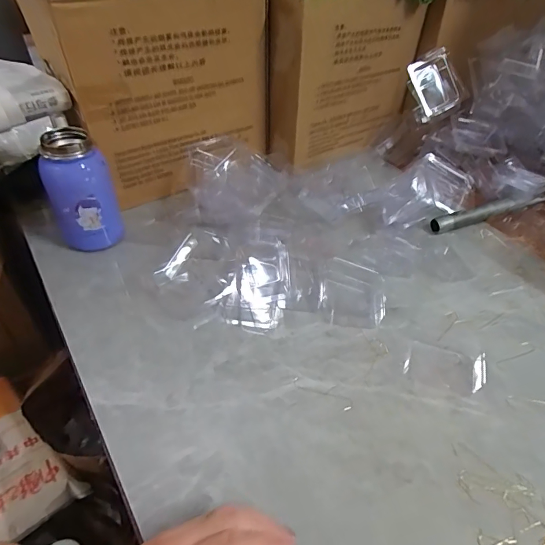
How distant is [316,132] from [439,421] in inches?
19.88

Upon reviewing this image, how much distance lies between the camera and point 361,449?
1.191 feet

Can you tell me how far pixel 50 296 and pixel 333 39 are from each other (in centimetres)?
52.1

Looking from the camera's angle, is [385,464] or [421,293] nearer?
[385,464]

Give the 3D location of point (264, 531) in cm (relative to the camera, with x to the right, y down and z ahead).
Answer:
(-0.3, 17.2, 27.1)

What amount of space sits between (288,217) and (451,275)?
0.246 meters

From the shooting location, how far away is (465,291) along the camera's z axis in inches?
20.35

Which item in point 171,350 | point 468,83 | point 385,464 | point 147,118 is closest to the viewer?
point 385,464

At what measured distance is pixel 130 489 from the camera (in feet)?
1.122

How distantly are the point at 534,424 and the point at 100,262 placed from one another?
1.766 feet

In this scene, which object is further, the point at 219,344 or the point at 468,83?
the point at 468,83

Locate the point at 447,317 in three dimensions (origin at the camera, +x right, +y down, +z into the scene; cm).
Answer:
(22.1, 5.7, 48.4)

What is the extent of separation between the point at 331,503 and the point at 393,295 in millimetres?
258

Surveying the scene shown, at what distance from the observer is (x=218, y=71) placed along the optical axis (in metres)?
0.582

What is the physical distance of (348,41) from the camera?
602 mm

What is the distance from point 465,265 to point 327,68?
368mm

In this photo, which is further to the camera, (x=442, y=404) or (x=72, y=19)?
(x=72, y=19)

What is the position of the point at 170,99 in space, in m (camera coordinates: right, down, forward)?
(-0.140, -0.244, 0.572)

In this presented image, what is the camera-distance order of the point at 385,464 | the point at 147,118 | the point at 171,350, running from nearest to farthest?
the point at 385,464
the point at 171,350
the point at 147,118

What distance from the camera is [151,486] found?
34.5cm

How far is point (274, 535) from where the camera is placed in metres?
0.271

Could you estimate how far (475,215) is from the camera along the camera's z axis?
1.972 feet

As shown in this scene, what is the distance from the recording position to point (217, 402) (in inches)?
15.78
